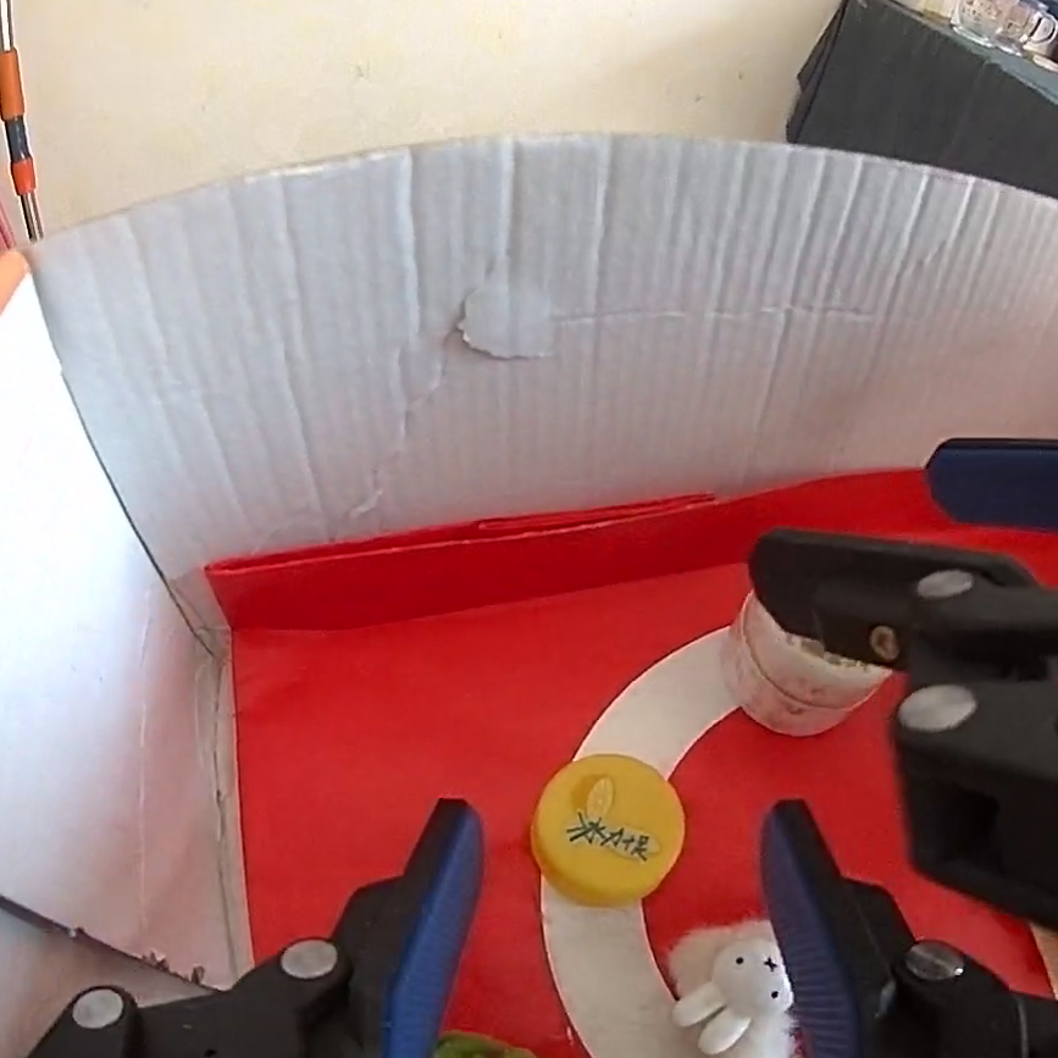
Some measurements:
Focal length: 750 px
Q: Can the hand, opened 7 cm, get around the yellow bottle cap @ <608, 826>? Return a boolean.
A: True
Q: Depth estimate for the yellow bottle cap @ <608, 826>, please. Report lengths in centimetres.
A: About 14.0 cm
